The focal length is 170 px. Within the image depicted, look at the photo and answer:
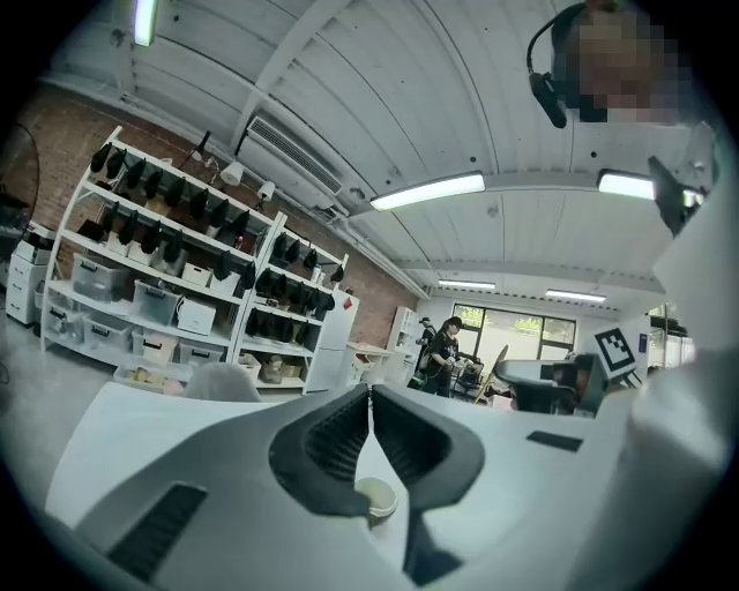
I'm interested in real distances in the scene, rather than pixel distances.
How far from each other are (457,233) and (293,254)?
2.639m

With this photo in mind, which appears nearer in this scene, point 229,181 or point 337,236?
point 229,181

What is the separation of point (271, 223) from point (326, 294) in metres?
1.134

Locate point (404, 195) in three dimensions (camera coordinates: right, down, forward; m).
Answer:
(0.363, -1.138, 1.743)

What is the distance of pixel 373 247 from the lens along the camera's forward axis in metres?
3.432

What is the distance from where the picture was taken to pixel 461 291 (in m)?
5.309

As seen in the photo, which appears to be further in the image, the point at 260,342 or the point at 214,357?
the point at 260,342

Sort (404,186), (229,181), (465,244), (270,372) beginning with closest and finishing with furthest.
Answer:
(229,181) < (270,372) < (404,186) < (465,244)

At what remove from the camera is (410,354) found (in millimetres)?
4704

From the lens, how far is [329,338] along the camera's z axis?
2.572m

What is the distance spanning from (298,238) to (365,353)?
240.9 centimetres

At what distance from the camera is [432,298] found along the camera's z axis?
581.4cm

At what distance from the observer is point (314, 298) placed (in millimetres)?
2150

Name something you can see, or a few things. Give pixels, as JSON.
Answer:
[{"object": "cup", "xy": [377, 499]}]

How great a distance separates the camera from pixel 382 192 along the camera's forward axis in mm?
2354

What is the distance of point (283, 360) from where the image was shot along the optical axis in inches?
95.20

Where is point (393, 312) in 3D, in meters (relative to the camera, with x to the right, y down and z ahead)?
(0.629, 0.405, 5.075)

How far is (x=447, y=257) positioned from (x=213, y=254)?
4.217 meters
